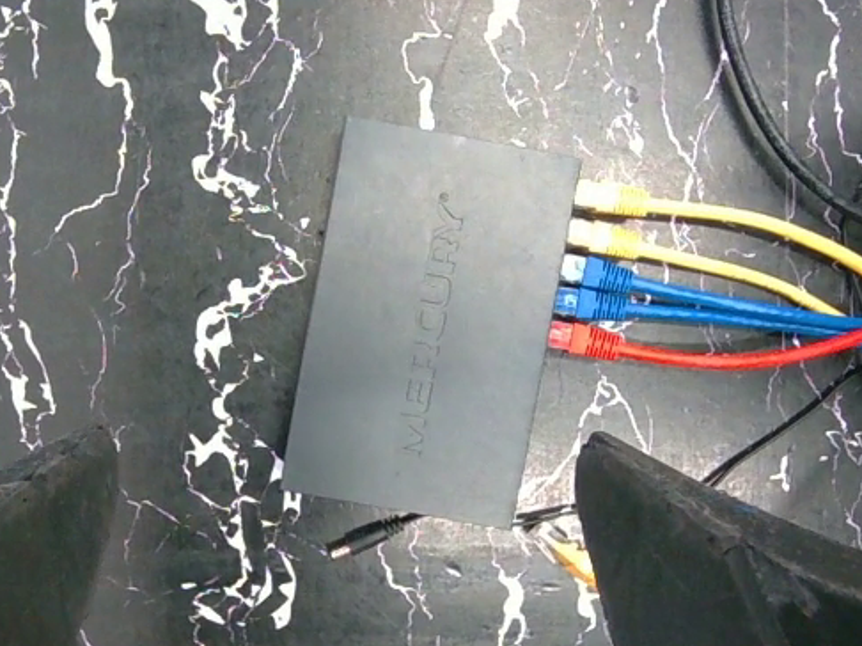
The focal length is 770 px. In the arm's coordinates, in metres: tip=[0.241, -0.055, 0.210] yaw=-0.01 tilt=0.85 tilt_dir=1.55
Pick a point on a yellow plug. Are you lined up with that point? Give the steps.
Yellow plug: at (612, 199)
Where the gripper would land if it went straight down: (345, 385)
Error right in the picture ≈ 0.113 m
Error up in the picture ≈ 0.078 m
Picture right, in the arm's axes = (cos(yaw), sin(yaw)) = (cos(-0.01), sin(-0.01)) = (1.000, -0.010)
Picture up, in the arm's axes = (-sin(yaw), cos(yaw)) = (0.010, 1.000)
Move = error right × picture right + error up × picture up = 0.113 × (1.000, -0.010) + 0.078 × (0.010, 1.000) = (0.114, 0.077) m
New position = tip + move = (0.241, -0.055) + (0.114, 0.077) = (0.355, 0.022) m
Length of the move = √(0.114² + 0.077²) = 0.138 m
Lined up (within 0.02 m)? 0.138 ≥ 0.02, so no
